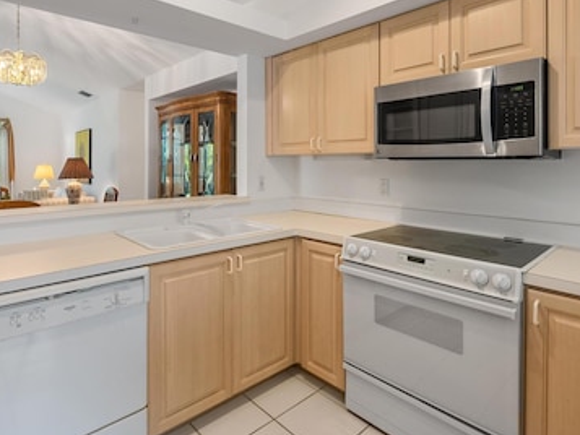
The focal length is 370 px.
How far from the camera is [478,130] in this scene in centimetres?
162

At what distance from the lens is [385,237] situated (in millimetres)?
1882

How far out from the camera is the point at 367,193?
2496 mm

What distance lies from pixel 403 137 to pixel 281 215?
109 centimetres

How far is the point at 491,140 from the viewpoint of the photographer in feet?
5.23

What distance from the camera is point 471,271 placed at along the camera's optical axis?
148 centimetres

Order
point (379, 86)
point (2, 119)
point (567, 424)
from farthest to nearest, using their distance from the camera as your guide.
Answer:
1. point (2, 119)
2. point (379, 86)
3. point (567, 424)

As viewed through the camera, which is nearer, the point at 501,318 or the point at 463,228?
the point at 501,318

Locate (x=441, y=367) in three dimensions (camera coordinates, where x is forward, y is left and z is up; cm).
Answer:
(163, -59, -58)

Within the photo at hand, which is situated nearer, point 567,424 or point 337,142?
point 567,424

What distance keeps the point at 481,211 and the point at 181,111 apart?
3226mm

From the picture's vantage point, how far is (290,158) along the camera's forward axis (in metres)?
2.86

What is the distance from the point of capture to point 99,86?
506cm

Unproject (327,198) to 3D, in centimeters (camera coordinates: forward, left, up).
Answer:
(273, -25, 17)

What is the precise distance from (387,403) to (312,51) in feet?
6.57

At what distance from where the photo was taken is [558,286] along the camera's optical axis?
4.40ft

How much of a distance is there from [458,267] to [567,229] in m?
0.66

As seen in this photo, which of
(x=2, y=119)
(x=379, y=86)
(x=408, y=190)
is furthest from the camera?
(x=2, y=119)

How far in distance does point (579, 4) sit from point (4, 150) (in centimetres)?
806

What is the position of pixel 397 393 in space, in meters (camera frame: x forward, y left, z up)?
(1.78, -0.45, -0.75)

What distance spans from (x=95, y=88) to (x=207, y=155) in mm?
2861

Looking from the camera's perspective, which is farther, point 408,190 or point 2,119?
point 2,119

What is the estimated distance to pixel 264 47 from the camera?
2.40 metres
